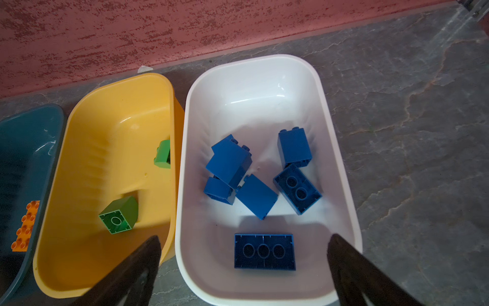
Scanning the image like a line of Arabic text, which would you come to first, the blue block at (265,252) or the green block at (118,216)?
the blue block
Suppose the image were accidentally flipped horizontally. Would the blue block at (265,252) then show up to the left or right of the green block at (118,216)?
left
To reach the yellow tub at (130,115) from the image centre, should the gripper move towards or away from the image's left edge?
towards
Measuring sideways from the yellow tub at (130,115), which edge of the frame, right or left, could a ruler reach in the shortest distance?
left
